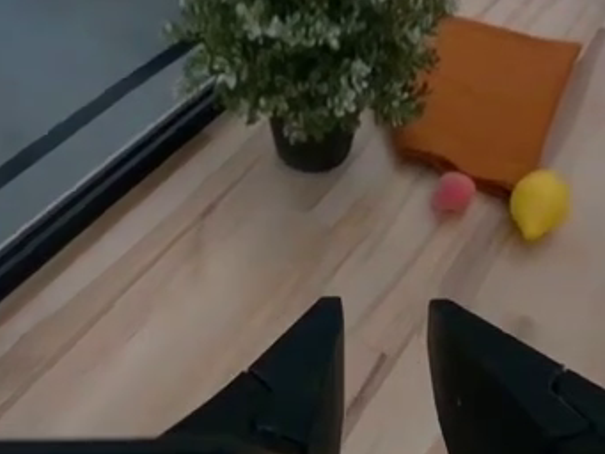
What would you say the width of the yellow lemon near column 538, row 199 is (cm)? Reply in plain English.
I'd say 4.5 centimetres.
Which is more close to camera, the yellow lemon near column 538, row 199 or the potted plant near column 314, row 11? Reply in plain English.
It's the potted plant.
